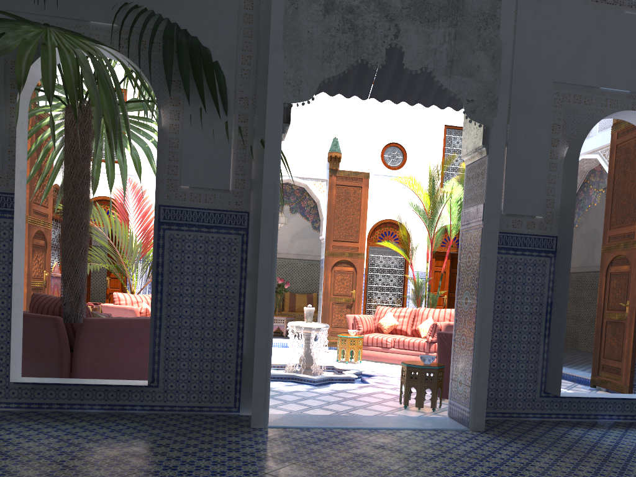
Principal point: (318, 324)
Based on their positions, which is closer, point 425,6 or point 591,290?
point 425,6

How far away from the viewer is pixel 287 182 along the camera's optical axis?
7782mm

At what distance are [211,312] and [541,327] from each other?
1.94 m

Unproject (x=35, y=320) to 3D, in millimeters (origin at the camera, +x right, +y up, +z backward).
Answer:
(-1804, 23, -3469)

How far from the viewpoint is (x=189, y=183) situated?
9.41 feet

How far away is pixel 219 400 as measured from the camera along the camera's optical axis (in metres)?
2.97

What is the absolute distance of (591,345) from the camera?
8.89 meters

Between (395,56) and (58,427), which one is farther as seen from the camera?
(395,56)

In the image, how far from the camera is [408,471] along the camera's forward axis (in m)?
2.17

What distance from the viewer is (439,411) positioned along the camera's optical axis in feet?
12.5

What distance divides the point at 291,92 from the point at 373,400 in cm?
228

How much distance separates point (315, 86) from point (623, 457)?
2305 millimetres

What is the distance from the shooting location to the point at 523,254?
3.20m

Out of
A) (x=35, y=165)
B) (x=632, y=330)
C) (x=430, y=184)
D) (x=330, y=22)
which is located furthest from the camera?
(x=430, y=184)

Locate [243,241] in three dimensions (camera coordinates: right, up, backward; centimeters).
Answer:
(-40, 45, -294)

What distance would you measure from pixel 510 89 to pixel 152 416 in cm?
271

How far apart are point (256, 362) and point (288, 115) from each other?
128cm

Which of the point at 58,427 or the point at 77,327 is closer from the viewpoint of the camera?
the point at 58,427

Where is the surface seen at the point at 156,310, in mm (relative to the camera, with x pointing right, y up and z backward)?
(-855, 75, -2887)

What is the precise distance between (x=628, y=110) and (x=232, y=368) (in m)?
2.79

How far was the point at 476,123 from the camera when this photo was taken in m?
2.92

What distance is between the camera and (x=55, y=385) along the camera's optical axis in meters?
2.83

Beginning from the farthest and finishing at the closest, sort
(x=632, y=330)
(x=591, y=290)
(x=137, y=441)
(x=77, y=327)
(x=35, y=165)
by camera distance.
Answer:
(x=591, y=290) > (x=632, y=330) > (x=35, y=165) > (x=77, y=327) > (x=137, y=441)
